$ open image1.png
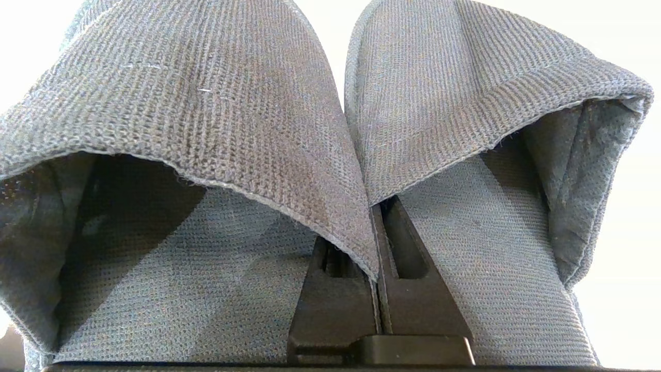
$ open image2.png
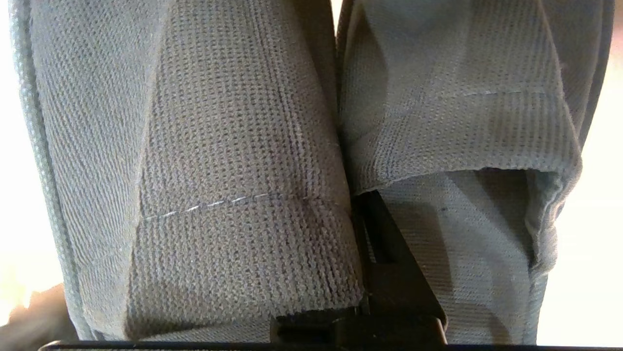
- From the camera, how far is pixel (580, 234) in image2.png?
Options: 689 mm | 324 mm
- 324 mm
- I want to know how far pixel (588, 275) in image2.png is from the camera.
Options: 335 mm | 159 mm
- 335 mm
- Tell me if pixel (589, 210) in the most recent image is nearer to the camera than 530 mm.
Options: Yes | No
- Yes
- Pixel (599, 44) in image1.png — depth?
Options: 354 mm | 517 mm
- 517 mm
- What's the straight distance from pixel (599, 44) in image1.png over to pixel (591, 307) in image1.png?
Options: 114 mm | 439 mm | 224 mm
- 439 mm
